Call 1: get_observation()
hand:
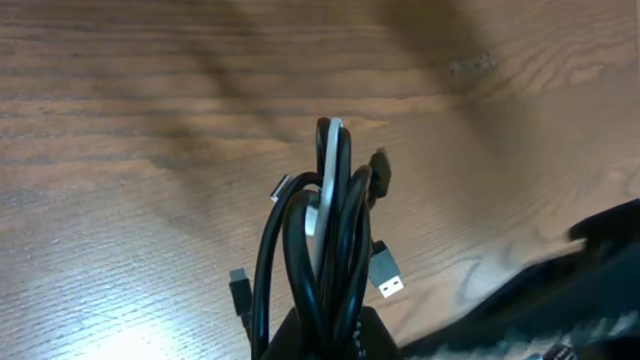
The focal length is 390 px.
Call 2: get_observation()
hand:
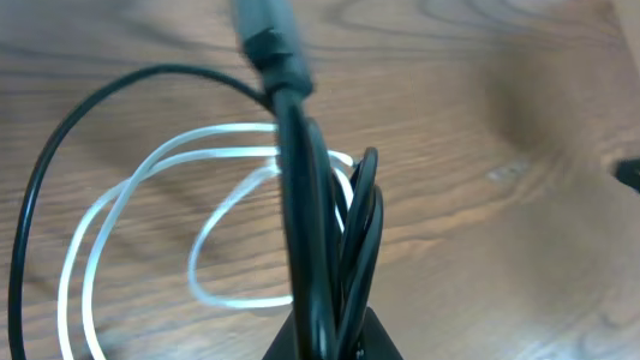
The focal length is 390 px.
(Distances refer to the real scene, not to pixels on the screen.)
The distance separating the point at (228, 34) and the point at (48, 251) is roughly 206 mm.
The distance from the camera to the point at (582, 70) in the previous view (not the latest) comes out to 580 mm.
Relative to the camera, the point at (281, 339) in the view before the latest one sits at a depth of 75 mm.
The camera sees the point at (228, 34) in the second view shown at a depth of 327 mm.
